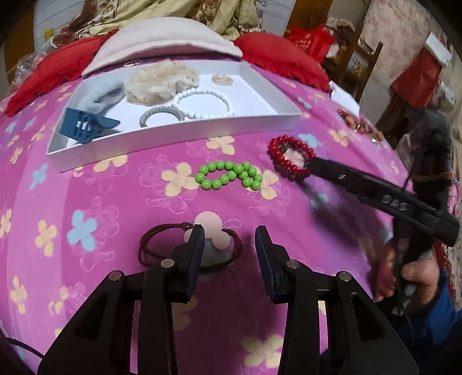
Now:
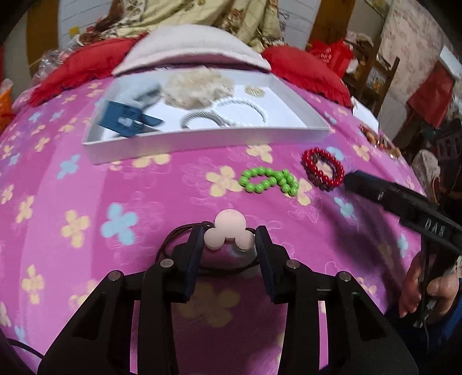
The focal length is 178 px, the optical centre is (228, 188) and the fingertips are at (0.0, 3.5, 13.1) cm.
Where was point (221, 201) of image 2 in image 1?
[175, 201]
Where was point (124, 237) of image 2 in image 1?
[87, 243]
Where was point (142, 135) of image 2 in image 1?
[97, 139]
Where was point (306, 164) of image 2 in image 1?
[273, 153]
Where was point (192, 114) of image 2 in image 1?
[152, 110]
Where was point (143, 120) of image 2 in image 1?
[98, 124]
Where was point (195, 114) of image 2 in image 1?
[155, 110]
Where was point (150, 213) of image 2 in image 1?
[108, 218]
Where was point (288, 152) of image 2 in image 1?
[252, 142]
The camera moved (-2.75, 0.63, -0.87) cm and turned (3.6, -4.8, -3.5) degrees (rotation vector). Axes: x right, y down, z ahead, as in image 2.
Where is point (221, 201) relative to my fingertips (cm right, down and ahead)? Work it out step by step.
In image 1: (175, 201)
Lens distortion: small
Without the rotation = (175, 201) rotated by (-3.6, 4.8, 3.5) degrees = (190, 209)
Disparity in x = 190 - 221 = -31 px
Pixels from centre = 190 - 228 = -38 px
Depth = (focal length × move right - pixels from centre × move ahead) / disparity = (178 × (-2.75) - (-38) × (-0.87)) / (-31) = (-489.5 - 33.06) / (-31) = -522.56 / (-31) = 16.9 cm
Right of the camera = (x - centre x) × depth / focal length = (221 - 228) × 16.9 / 178 = -0.7 cm
Down from the camera = (y - centre y) × depth / focal length = (201 - 188) × 16.9 / 178 = 1.2 cm
Offset = (right, down, depth) - fingertips = (-0.7, 1.2, 16.9) - (0.0, 3.5, 13.1) = (-0.7, -2.3, 3.8) cm
Between the fingers? no
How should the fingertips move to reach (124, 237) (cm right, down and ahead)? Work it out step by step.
In image 1: (87, 243)
Lens distortion: too large to triangulate
Depth ≈ 12.7 cm
Right of the camera ≈ -8.7 cm
Down from the camera ≈ 4.1 cm
Offset = (right, down, depth) - fingertips = (-8.7, 4.1, 12.7) - (0.0, 3.5, 13.1) = (-8.7, 0.6, -0.4) cm
Between the fingers? no
